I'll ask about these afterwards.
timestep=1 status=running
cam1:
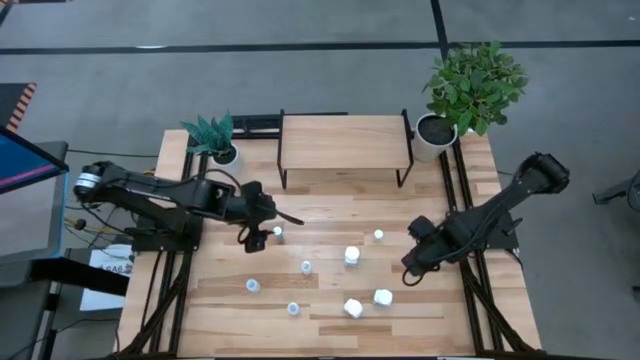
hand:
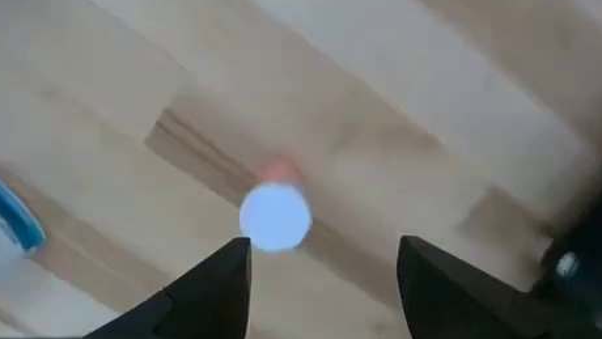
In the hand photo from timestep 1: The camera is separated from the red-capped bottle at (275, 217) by 16.1 centimeters.
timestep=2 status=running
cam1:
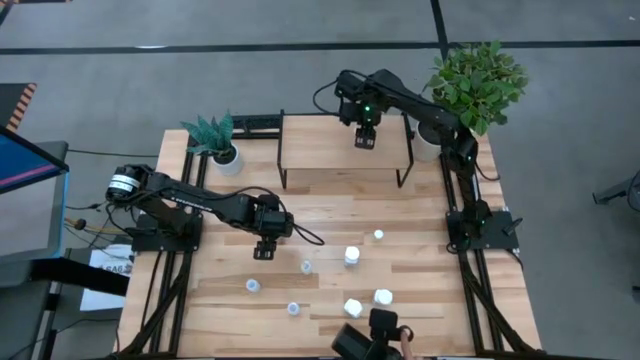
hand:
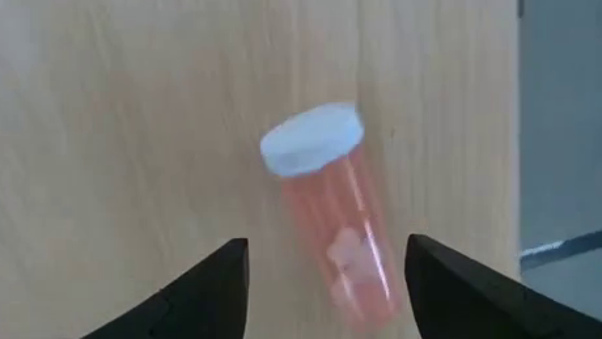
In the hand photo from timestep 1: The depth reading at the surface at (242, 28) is 20.3 centimeters.
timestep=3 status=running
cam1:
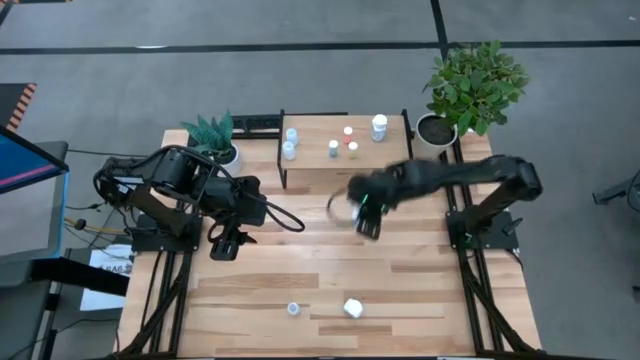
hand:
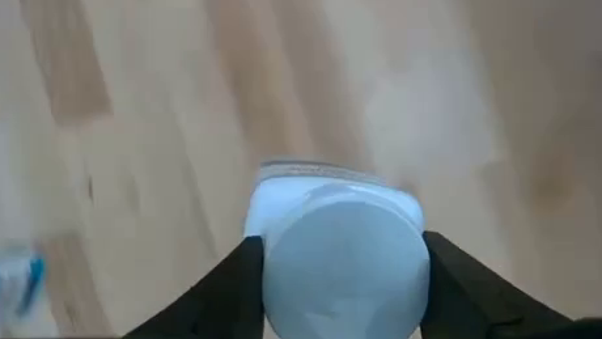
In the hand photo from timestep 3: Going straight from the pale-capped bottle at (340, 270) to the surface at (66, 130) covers 29.5 centimeters.
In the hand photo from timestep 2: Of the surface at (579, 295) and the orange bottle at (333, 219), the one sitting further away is the surface at (579, 295).
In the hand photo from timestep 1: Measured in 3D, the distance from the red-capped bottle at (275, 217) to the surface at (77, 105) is 12.1 centimeters.
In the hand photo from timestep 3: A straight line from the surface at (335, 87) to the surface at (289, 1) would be 7.0 centimeters long.
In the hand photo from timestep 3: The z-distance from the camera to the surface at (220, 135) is 30.8 centimeters.
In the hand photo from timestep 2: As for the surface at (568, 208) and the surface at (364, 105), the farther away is the surface at (568, 208).
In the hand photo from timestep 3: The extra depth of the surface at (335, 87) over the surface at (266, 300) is 21.6 centimeters.
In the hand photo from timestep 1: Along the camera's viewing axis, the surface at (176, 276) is 23.0 centimeters out.
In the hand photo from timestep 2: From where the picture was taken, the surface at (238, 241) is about 10.2 centimeters away.
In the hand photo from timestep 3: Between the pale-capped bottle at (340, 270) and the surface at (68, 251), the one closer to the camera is the pale-capped bottle at (340, 270).
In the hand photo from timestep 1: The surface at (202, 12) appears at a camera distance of 20.1 centimeters.
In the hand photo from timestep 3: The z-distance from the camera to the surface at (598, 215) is 29.7 centimeters.
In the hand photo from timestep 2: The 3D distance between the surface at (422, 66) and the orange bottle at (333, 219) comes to 5.1 centimeters.
